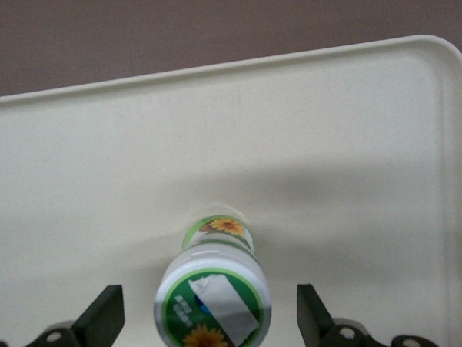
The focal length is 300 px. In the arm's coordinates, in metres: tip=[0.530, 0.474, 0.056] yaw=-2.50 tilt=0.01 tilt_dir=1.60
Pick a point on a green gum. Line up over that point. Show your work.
Green gum: pixel (214, 308)
Where the gripper would land: (211, 286)
Offset right in the image ≈ 0.003 m
Offset up in the image ≈ 0.001 m
Image right, in the arm's axes = (cos(yaw), sin(yaw)) = (cos(-2.50), sin(-2.50)) = (-0.801, -0.598)
Image up, in the arm's axes = (-sin(yaw), cos(yaw)) = (0.598, -0.801)
Move = offset right × image right + offset up × image up = 0.003 × (-0.801, -0.598) + 0.001 × (0.598, -0.801) = (-0.002, -0.003) m
Goal = tip + move = (0.530, 0.474) + (-0.002, -0.003) = (0.528, 0.471) m
Distance to move = √((-0.002)² + (-0.003)²) = 0.004 m
Lined up already (within 0.02 m)? 0.004 < 0.02, so yes
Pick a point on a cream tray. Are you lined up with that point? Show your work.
Cream tray: pixel (349, 155)
Where the gripper would land: (211, 286)
Offset right in the image ≈ 0.094 m
Offset up in the image ≈ 0.064 m
Image right, in the arm's axes = (cos(yaw), sin(yaw)) = (cos(-2.50), sin(-2.50)) = (-0.801, -0.598)
Image up, in the arm's axes = (-sin(yaw), cos(yaw)) = (0.598, -0.801)
Move = offset right × image right + offset up × image up = 0.094 × (-0.801, -0.598) + 0.064 × (0.598, -0.801) = (-0.037, -0.107) m
Goal = tip + move = (0.530, 0.474) + (-0.037, -0.107) = (0.493, 0.367) m
Distance to move = √((-0.037)² + (-0.107)²) = 0.113 m
Lined up (within 0.02 m)? 0.113 ≥ 0.02, so no
